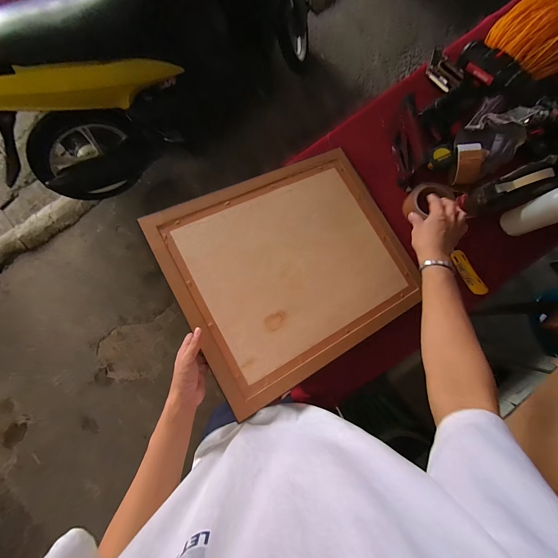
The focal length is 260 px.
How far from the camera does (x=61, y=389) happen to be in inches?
57.30

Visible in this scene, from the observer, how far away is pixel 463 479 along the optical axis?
24.8 cm

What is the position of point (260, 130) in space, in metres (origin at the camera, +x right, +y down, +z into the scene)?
(-0.110, -0.892, 1.538)

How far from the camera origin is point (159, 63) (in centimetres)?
105.5

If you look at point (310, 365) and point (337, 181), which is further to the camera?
point (337, 181)

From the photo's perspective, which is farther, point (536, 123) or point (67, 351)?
point (67, 351)

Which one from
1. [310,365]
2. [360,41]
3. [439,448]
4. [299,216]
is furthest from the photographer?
[360,41]

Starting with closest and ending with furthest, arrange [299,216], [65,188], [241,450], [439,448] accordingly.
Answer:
[439,448] < [241,450] < [299,216] < [65,188]

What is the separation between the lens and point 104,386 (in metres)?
1.46

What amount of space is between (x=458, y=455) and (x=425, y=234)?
36.0 cm

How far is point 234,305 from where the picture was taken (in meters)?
0.55

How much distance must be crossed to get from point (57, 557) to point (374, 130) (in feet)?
3.12

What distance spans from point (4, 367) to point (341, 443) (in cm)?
209.0

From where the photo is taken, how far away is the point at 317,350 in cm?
56.2

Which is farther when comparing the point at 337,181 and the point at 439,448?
the point at 337,181

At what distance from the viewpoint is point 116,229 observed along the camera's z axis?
1.53 m

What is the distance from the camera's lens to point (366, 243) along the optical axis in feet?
2.09

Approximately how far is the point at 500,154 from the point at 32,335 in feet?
7.57

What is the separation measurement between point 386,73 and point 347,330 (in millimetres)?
1779

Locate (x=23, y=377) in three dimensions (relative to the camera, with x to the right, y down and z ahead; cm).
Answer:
(-137.6, 52.9, 138.1)

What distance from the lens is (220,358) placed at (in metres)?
0.51

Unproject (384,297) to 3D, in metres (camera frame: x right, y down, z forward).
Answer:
(0.252, 0.045, 0.614)

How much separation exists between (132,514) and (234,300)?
35.9 cm
